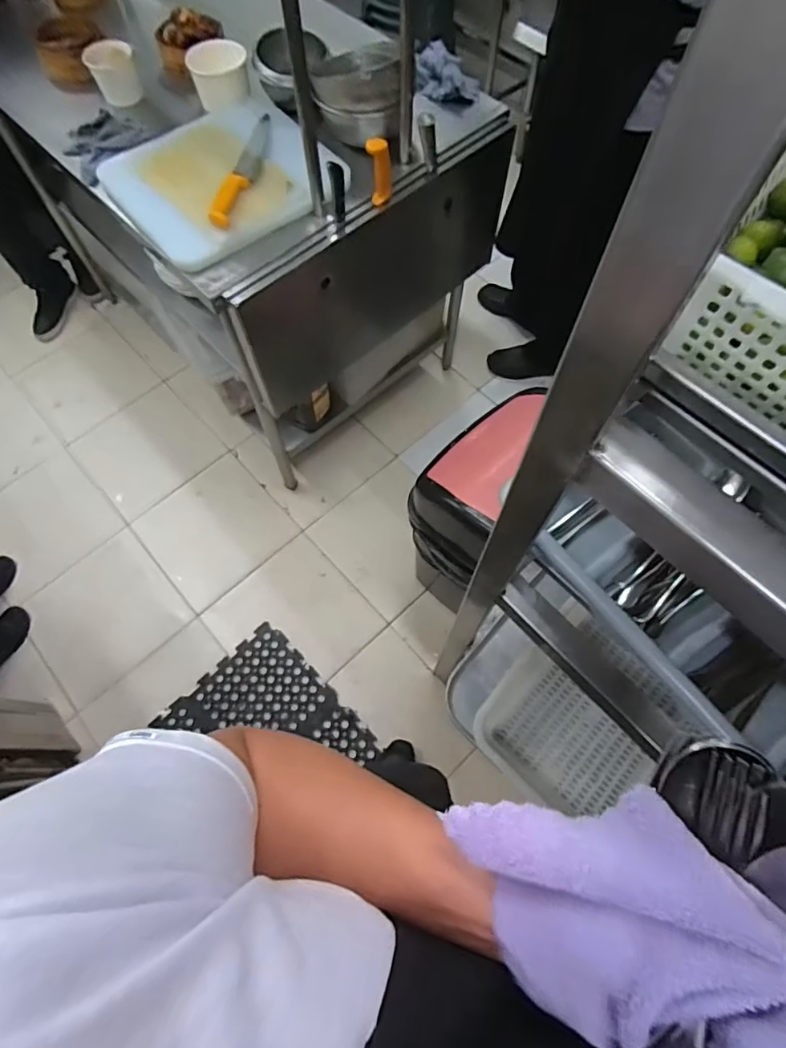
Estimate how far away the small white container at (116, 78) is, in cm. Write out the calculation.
Opposite edges: (97, 41), (135, 105)
Physical size across the view ~ 16.0 cm
Size in pixels = sqrt((135 - 97)**2 + (105 - 41)**2) = 74 px
Focal length ~ 520 px
Distance from the camera = focal length * physical size / size in pixels = 520 * 16.0 / 74 = 112.4 cm
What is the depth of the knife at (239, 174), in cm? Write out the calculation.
Opposite edges: (270, 116), (209, 220)
Physical size across the view ~ 22.9 cm
Size in pixels = sqrt((270 - 209)**2 + (220 - 116)**2) = 121 px
Distance from the camera = focal length * physical size / size in pixels = 520 * 22.9 / 121 = 98.4 cm
